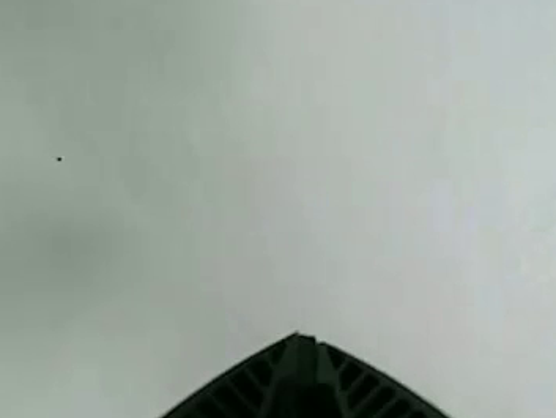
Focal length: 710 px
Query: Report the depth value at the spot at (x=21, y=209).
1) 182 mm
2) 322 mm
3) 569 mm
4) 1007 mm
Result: 1
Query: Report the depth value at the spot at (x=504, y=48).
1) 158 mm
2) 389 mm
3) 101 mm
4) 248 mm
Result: 1
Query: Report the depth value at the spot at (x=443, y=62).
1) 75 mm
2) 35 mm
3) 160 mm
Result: 3
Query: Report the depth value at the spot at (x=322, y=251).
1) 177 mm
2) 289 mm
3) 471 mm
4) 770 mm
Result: 1
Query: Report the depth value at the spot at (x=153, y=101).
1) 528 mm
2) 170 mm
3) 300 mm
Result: 2
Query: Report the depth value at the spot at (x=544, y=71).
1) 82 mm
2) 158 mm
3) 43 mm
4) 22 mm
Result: 2
